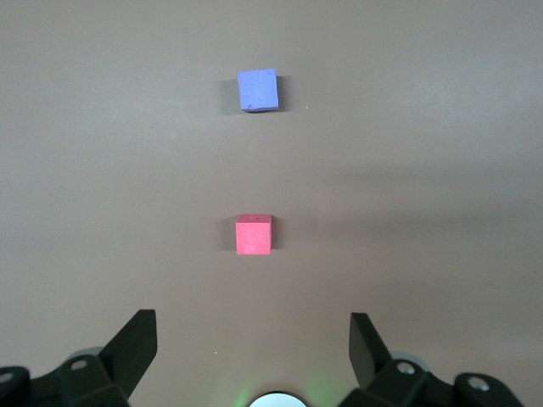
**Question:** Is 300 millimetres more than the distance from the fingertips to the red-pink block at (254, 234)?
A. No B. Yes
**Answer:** A

